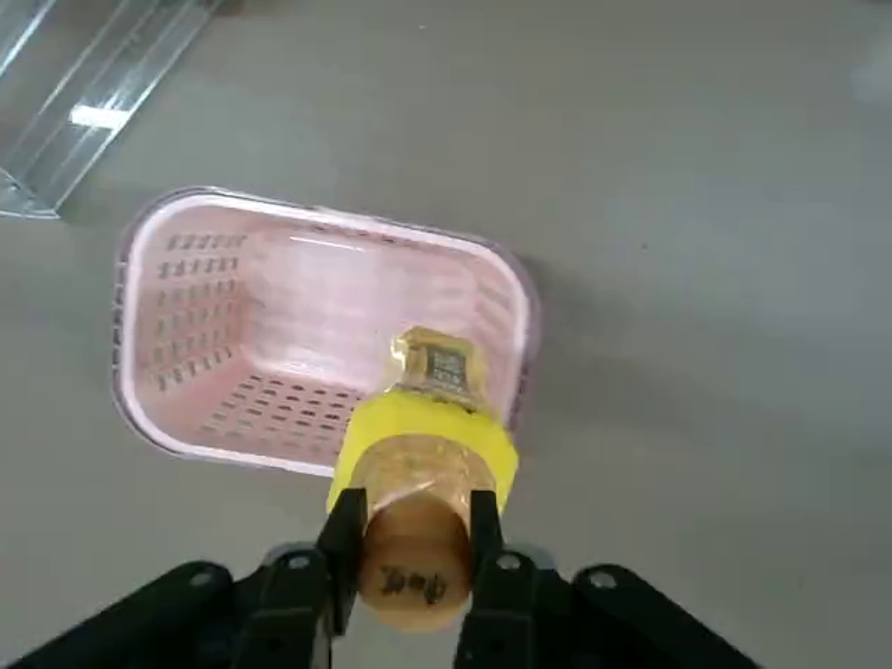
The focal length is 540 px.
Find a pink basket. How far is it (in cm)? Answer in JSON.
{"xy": [261, 310], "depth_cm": 55.0}
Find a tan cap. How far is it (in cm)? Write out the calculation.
Location: (416, 547)
Endpoints: (416, 494), (416, 630)
Size in the image = 630 - 494 = 136 px
Physical size ≈ 3.4 cm
Distance from the camera = focal length * physical size / size in the image = 540 * 3.4 / 136 = 13.5 cm
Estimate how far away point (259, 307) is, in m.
0.55
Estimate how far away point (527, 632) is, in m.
0.08
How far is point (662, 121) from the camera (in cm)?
53.1
